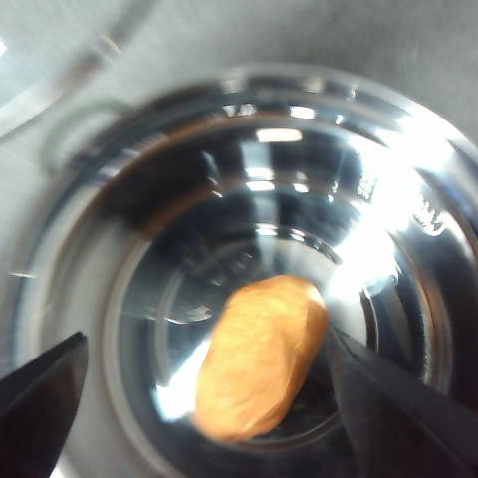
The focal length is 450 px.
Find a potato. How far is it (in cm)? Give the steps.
Position in the image: (271, 328)
Endpoints: (221, 440), (294, 275)
Apparent size = √((294 - 221)² + (440 - 275)²) = 180 px
True size ≈ 8.6 cm
Distance = focal length · true size / apparent size = 450 · 8.6 / 180 = 21.5 cm
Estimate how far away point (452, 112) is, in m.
0.34
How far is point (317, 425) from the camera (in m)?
0.25
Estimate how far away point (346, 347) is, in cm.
11.3
